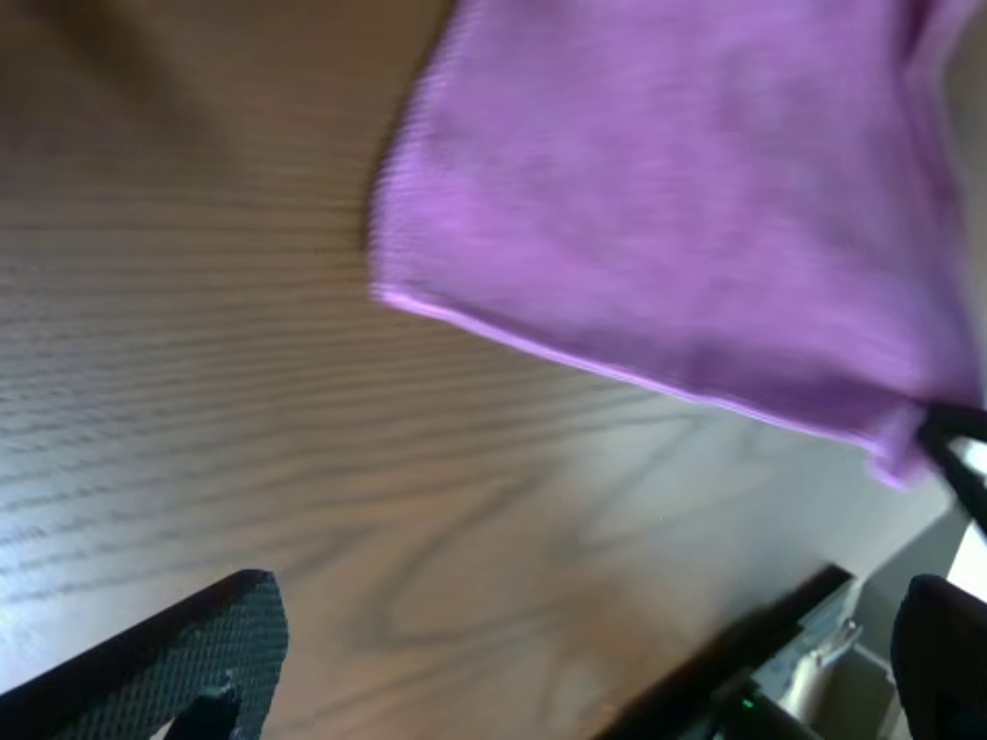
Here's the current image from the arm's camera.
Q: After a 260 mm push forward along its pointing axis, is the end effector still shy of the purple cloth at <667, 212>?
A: No
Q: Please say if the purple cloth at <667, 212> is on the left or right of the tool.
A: Right
